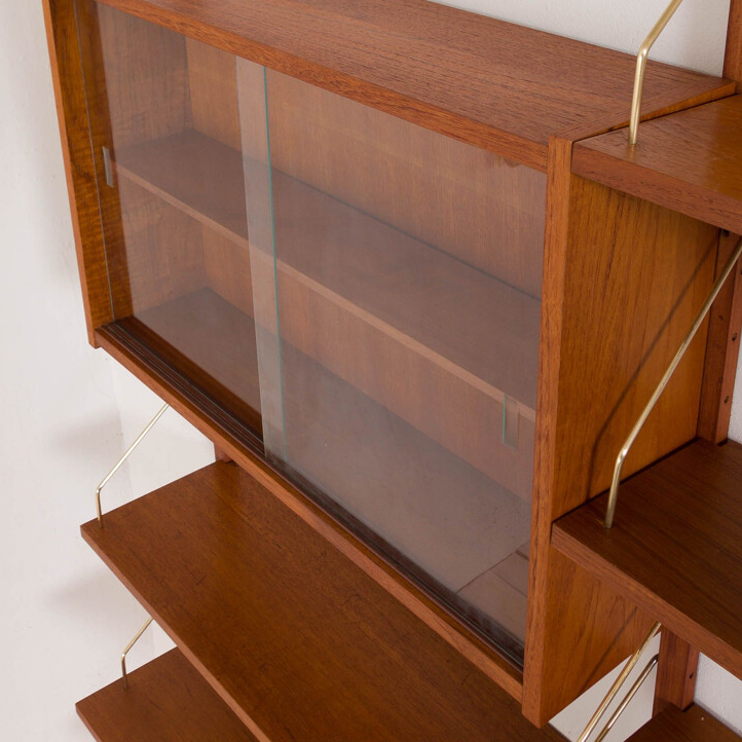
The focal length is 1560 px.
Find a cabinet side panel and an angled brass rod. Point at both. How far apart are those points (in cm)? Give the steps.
Cabinet side panel: at (601, 404), depth: about 133.3 cm
Angled brass rod: at (664, 382), depth: about 133.3 cm
Difference across the image: about 5.7 cm
Depth difference = 133.3 - 133.3 = 0.0 cm
Distance = sqrt(difference across the image^2 + depth difference^2) = sqrt(5.7^2 + 0.0^2) = 5.7 cm
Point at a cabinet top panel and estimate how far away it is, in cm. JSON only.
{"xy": [384, 43], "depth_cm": 143.3}
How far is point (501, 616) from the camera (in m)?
1.461
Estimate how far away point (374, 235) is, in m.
1.467
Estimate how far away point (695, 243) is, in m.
1.332
